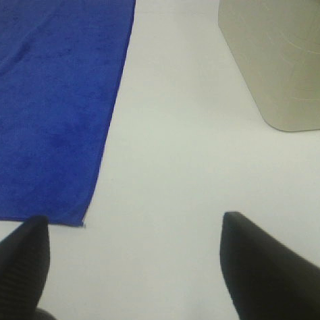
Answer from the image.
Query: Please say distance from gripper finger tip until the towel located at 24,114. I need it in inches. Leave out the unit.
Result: 15.9
